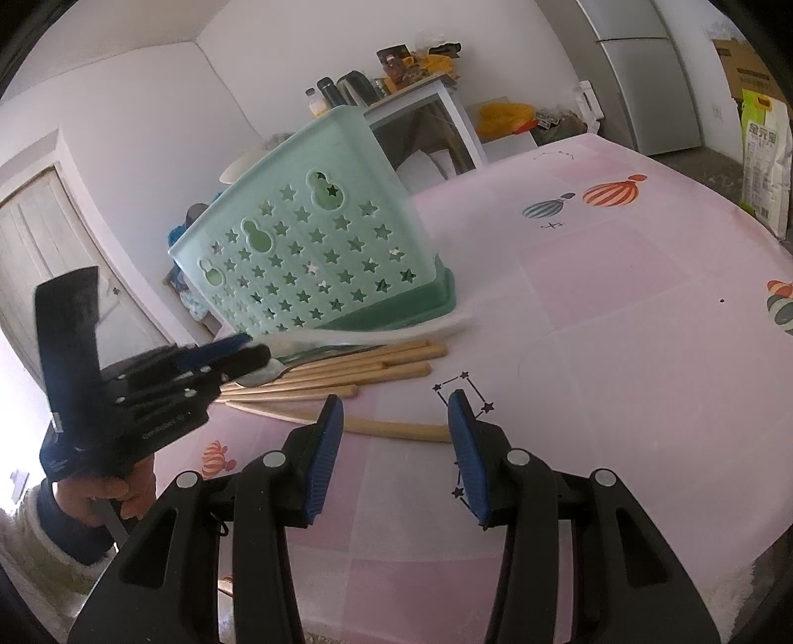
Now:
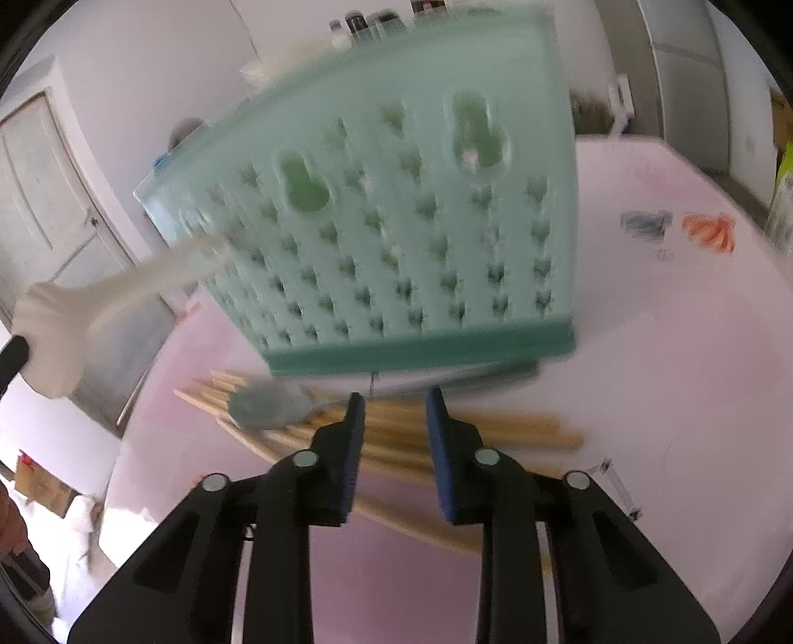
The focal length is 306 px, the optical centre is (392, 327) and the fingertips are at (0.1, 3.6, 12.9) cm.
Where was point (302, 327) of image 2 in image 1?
[274, 325]
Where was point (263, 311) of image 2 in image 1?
[251, 318]
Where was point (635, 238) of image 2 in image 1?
[532, 219]
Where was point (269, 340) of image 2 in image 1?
[255, 337]
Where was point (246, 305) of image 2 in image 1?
[240, 316]
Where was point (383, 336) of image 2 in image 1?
[321, 319]
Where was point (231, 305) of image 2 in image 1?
[232, 317]
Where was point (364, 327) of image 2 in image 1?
[308, 316]
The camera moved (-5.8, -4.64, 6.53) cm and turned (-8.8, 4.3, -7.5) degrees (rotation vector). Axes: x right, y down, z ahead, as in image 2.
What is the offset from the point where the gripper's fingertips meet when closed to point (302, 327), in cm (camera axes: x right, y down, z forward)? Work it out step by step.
Same point in image 1: (274, 325)
Lens distortion: small
Corrected for the turn = (274, 325) rotated by (8.8, -4.3, 7.5) degrees = (249, 259)
Parallax in y = 259 - 327 = -68 px
Pixels from centre = 259 - 327 = -68 px
Depth = (focal length · move down - pixels from centre · move ahead) / parallax = (306 · (-4.64) - (-68) · 6.53) / (-68) = (-1419.84 - (-444.04)) / (-68) = -975.8 / (-68) = 14.3 cm
Right of the camera ≈ -4.4 cm
Down from the camera ≈ 0.0 cm
From the fingertips = (right, down, depth) - fingertips = (-4.4, 0.0, 14.3) - (0.1, 3.6, 12.9) = (-4.5, -3.6, 1.4) cm
Is that point where the fingertips would close? no
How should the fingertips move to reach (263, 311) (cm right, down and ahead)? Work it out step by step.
Same point in image 1: (251, 318)
Lens distortion: small
Corrected for the turn = (251, 318) rotated by (8.8, -4.3, 7.5) degrees = (224, 248)
Parallax in y = 248 - 311 = -63 px
Pixels from centre = 248 - 327 = -79 px
Depth = (focal length · move down - pixels from centre · move ahead) / parallax = (306 · (-4.64) - (-79) · 6.53) / (-63) = (-1419.84 - (-515.87)) / (-63) = -903.97 / (-63) = 14.3 cm
Right of the camera ≈ -6.5 cm
Down from the camera ≈ -0.8 cm
From the fingertips = (right, down, depth) - fingertips = (-6.5, -0.8, 14.3) - (0.1, 3.6, 12.9) = (-6.6, -4.4, 1.4) cm
Is that point where the fingertips would close? no
